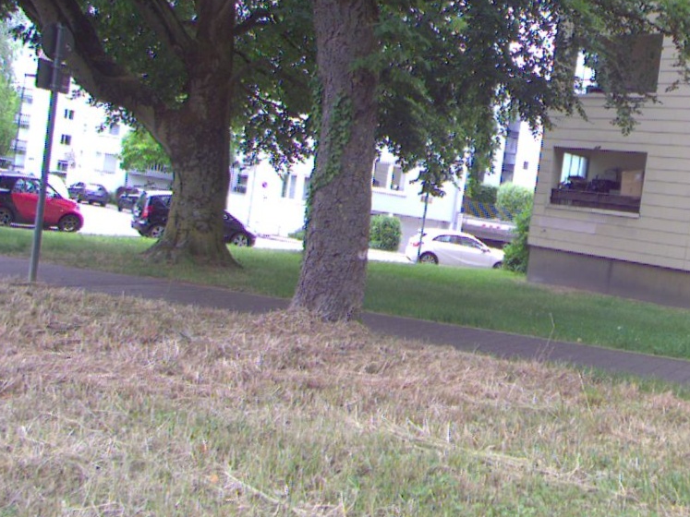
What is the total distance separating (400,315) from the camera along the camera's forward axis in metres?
12.6

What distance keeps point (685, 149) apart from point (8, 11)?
1372 centimetres

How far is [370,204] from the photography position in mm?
8203

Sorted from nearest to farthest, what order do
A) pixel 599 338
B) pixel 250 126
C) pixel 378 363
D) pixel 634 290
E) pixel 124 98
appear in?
pixel 378 363
pixel 599 338
pixel 124 98
pixel 634 290
pixel 250 126

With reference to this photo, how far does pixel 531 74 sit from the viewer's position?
51.4ft

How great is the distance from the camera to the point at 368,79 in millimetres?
8037

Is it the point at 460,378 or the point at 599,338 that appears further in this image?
the point at 599,338

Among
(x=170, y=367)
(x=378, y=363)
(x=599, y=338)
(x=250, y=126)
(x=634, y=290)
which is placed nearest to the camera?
(x=170, y=367)

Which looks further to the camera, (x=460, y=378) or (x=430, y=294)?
(x=430, y=294)

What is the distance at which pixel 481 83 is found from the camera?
17.7 m

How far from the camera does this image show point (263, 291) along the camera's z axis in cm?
1380

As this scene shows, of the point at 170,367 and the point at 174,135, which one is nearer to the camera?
the point at 170,367

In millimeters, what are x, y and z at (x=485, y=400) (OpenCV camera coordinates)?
(921, 897, 5921)

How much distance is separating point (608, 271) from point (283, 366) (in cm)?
1486

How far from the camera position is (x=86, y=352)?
711 cm

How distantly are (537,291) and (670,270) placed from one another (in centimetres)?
294

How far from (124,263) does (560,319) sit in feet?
23.6

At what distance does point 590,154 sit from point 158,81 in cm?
1043

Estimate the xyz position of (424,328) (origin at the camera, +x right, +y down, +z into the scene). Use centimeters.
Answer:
(101, 84, 1144)

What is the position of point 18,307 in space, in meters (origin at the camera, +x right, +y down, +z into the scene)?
(-2.84, 0.43, 9.02)

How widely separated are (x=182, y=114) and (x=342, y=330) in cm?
938

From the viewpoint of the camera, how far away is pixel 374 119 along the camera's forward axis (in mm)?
8107

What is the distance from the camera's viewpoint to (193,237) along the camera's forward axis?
16.2 m
